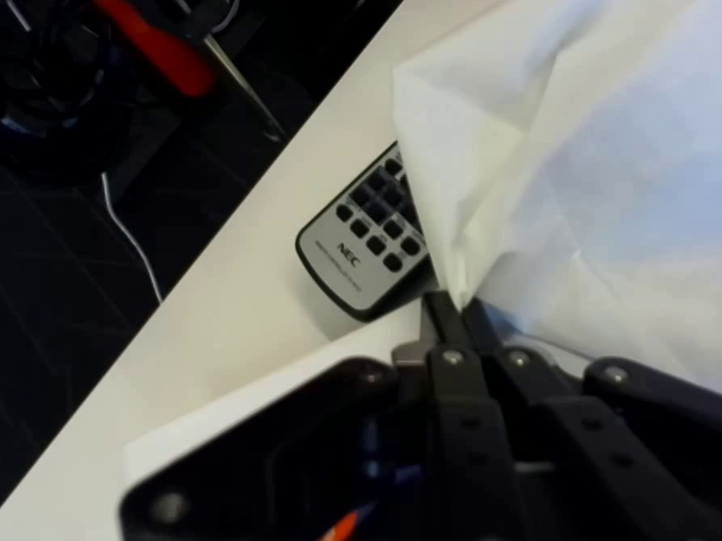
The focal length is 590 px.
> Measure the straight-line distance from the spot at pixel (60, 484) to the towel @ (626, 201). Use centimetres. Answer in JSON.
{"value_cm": 25.1}
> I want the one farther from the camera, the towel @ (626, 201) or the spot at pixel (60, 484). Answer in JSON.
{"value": "spot at pixel (60, 484)"}
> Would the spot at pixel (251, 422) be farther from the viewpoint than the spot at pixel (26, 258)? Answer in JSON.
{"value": false}
